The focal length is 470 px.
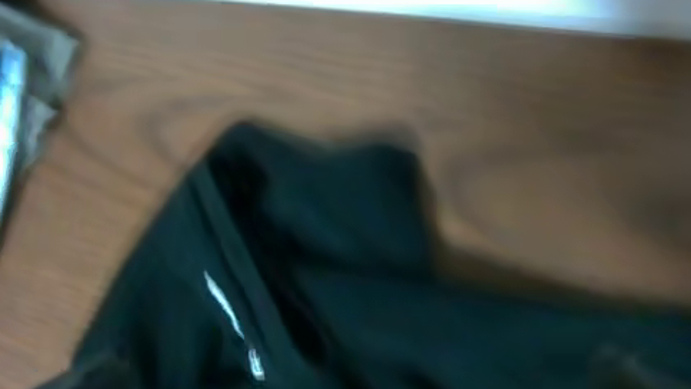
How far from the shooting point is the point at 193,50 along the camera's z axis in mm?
330

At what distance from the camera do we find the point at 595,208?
0.796ft

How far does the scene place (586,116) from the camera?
25.5 centimetres

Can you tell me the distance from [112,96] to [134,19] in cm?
6.2

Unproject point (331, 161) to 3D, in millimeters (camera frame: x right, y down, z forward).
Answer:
(-8, -20, 284)

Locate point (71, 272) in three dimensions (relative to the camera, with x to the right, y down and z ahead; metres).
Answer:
(-0.183, 0.052, 0.310)

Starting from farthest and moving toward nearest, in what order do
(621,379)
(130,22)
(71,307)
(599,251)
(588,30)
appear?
(130,22) > (71,307) > (588,30) > (599,251) > (621,379)

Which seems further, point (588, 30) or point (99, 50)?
point (99, 50)

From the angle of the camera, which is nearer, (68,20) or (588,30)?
(588,30)

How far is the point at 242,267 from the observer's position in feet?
0.898

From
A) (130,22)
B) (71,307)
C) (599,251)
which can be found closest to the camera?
(599,251)

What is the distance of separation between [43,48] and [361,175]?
256 millimetres

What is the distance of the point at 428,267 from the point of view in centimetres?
25.5

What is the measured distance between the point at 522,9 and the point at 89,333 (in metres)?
0.324

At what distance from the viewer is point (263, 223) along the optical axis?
0.283 metres

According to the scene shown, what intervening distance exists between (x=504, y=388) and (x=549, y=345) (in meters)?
0.031

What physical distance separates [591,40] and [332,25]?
156 millimetres

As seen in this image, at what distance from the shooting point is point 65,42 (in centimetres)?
35.2

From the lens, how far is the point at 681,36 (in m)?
0.246

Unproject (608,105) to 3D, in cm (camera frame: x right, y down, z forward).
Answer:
(14.4, -4.9, 25.4)

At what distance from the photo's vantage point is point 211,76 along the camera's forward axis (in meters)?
0.321

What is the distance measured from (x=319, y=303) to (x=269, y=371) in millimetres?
47
